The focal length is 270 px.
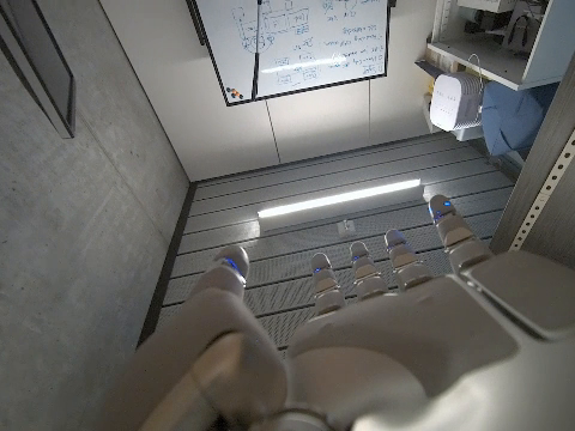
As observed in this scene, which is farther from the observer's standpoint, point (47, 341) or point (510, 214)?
point (510, 214)

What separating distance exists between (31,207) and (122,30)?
136.0 cm

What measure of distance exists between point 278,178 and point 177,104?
3.147 ft

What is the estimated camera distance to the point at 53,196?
127.0 centimetres

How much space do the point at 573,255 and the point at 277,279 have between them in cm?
152.6

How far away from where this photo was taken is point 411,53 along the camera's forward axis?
2117 mm

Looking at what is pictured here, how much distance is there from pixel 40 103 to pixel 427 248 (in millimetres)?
1808

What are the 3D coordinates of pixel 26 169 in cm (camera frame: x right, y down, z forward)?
(-101.5, -16.2, 118.4)

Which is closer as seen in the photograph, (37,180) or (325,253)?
(37,180)

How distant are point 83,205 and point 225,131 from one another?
1.279m

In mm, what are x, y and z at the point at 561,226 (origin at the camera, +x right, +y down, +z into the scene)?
(1244, 46, 1069)

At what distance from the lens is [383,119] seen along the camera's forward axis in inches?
95.59

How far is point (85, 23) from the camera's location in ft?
5.624

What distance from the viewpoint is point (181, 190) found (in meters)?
2.489

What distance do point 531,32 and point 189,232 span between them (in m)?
2.515

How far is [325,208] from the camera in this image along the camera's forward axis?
195.4 centimetres

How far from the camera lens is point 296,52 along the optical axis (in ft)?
6.086

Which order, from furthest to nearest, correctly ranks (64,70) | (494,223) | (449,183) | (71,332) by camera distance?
(449,183)
(494,223)
(71,332)
(64,70)

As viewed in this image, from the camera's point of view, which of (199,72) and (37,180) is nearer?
(37,180)

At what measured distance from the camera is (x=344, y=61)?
189.7 cm

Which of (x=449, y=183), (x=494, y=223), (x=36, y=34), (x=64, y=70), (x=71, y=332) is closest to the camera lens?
(x=36, y=34)

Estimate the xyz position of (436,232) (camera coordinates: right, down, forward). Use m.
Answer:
(1.026, 0.110, 1.711)

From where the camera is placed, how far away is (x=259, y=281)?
5.651ft
